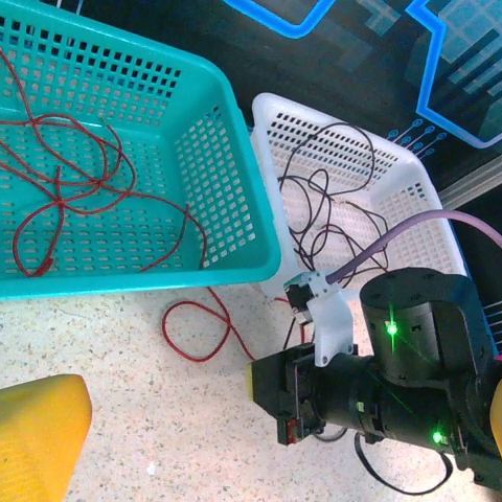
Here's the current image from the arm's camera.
**What lateral offset separates the teal basket at 165,99 from the gripper's fingertips (cm)?**
left 14.1

**Let me know the depth of the teal basket at 165,99. [cm]**
45.5

**What is the up/down distance the TCP must travel in the tool frame to align with the teal basket at 165,99 (cm)?**
up 1.7

